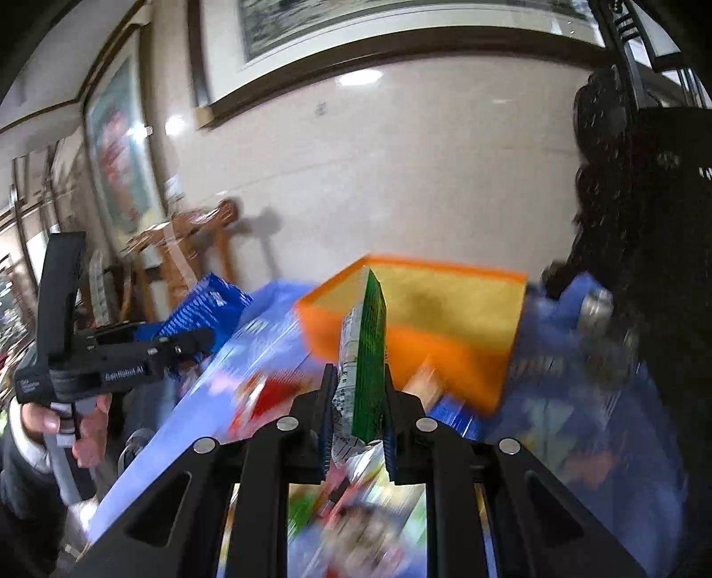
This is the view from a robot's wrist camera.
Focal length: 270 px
Q1. How far into the scene is pixel x=489, y=403, counting from the camera? Answer in a sentence.
A1. From the lens, pixel x=489, y=403 is about 12.0 inches away.

Q2. How far into the scene is pixel x=140, y=377, counting from the camera? Answer in a sentence.
A2. From the lens, pixel x=140, y=377 is about 5.4 inches away.

Q3. How far into the scene is pixel x=479, y=174, counting from the camera? Answer in a sentence.
A3. From the lens, pixel x=479, y=174 is about 18.0 inches away.

Q4. How far into the scene is pixel x=320, y=172, counting from the camera? Answer in a sentence.
A4. From the lens, pixel x=320, y=172 is about 22.4 inches away.

Q5. How far into the scene is pixel x=163, y=110, counting from the camera? Answer in a sentence.
A5. From the lens, pixel x=163, y=110 is about 23.1 inches away.

Q6. How far into the scene is pixel x=267, y=345, counting from the camera? Answer in a sentence.
A6. From the lens, pixel x=267, y=345 is about 21.8 inches away.

Q7. Range to pixel x=553, y=381? Answer in a sentence.
A7. Pixel x=553, y=381 appears at a camera distance of 12.5 inches.

